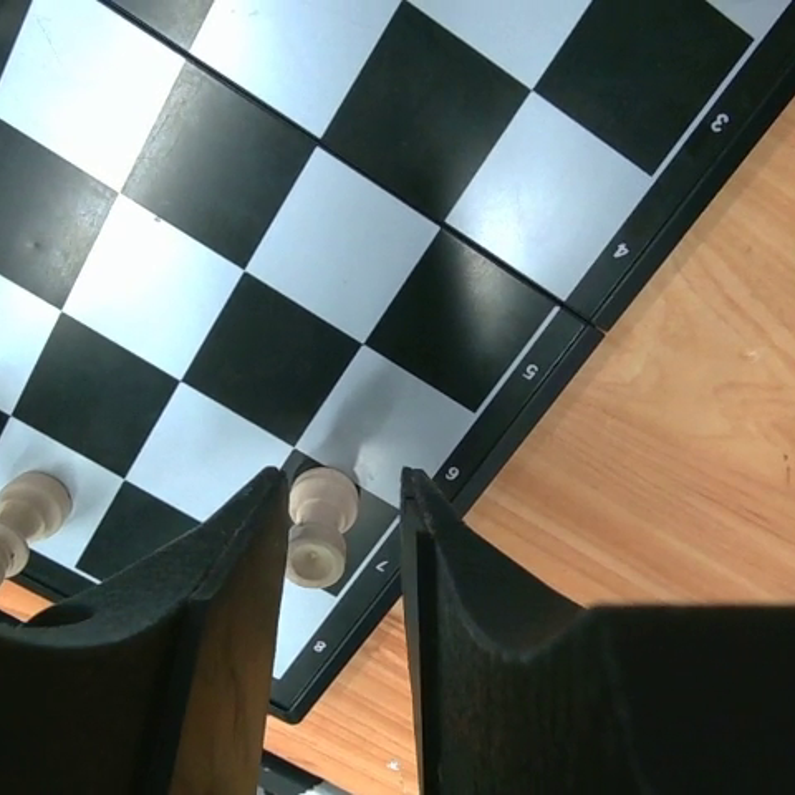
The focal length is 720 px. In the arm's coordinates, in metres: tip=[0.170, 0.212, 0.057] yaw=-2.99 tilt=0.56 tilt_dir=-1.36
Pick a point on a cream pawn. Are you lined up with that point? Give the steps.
Cream pawn: pixel (318, 522)
Where the gripper would land: (350, 441)
Gap right in the image ≈ -0.006 m
Gap up in the image ≈ -0.011 m
Image right, in the arm's axes = (cos(yaw), sin(yaw)) = (cos(-2.99), sin(-2.99)) = (-0.989, -0.151)
Image up, in the arm's axes = (-sin(yaw), cos(yaw)) = (0.151, -0.989)
Move = gap right · image right + gap up · image up = -0.006 · (-0.989, -0.151) + (-0.011) · (0.151, -0.989) = (0.004, 0.012) m
Goal = tip + move = (0.170, 0.212) + (0.004, 0.012) = (0.174, 0.224) m
Length of the move = √(0.004² + 0.012²) = 0.013 m
Lined up (within 0.02 m)? 0.013 < 0.02, so yes
